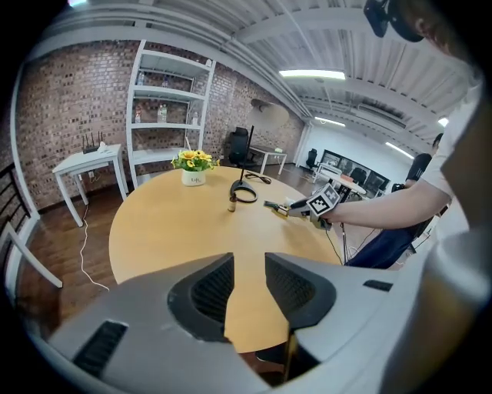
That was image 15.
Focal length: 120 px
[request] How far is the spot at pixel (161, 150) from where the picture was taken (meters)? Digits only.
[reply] 1.55
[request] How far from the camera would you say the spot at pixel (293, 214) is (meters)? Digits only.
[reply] 0.45
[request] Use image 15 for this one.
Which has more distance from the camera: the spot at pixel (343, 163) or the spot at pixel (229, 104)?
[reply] spot at pixel (343, 163)
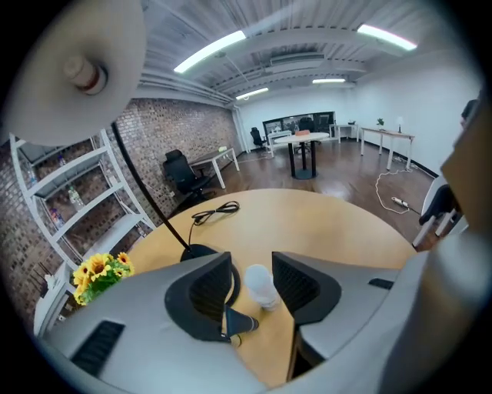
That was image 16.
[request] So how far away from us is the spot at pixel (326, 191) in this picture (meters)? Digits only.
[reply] 1.66
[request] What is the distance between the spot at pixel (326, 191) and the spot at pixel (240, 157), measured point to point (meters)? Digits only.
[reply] 4.32
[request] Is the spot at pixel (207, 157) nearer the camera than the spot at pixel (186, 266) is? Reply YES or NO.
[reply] NO
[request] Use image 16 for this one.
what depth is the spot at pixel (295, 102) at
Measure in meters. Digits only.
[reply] 4.09
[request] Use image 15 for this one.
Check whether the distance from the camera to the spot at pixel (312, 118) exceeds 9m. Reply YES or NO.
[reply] NO
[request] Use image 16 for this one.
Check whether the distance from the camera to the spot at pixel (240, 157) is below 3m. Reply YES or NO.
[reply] NO
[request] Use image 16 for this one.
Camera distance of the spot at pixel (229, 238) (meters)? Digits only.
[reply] 0.35
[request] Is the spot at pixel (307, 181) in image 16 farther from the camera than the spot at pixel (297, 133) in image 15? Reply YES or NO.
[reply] NO
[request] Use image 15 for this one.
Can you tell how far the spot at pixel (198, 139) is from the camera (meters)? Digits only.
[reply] 2.11
